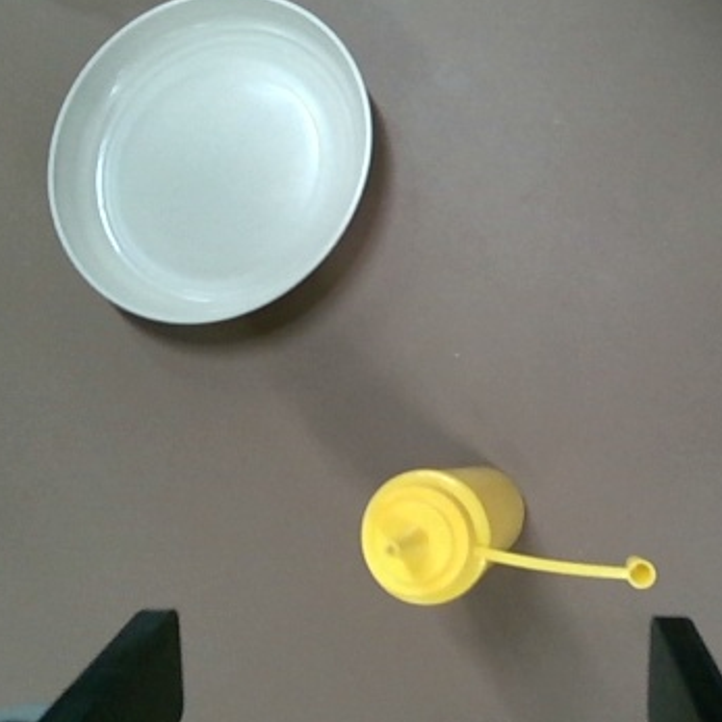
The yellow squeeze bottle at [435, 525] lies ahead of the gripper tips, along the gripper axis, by 11.2 centimeters.
